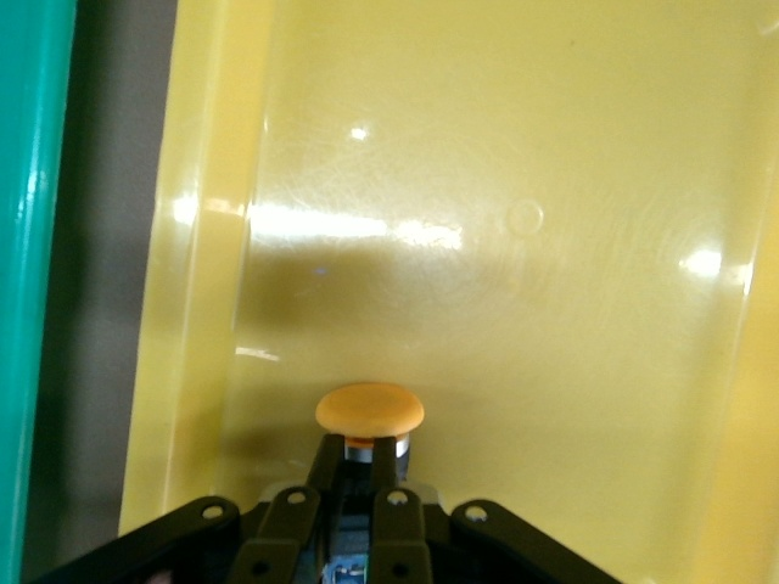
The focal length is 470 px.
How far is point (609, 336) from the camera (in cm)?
20.1
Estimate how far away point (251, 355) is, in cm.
18.1
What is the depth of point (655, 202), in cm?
19.9
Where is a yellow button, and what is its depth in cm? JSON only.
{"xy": [368, 413], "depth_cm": 16.3}
